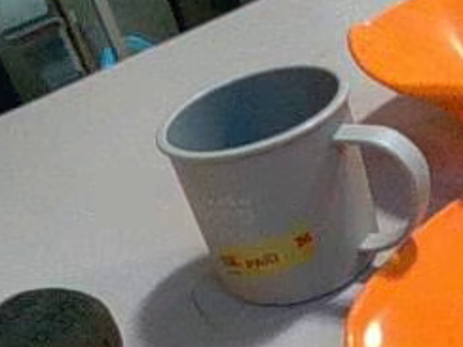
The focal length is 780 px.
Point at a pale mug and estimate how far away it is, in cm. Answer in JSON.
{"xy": [262, 150], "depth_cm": 27.8}
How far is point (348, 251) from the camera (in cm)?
31.3
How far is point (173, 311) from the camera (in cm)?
34.2
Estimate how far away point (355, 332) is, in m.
0.271
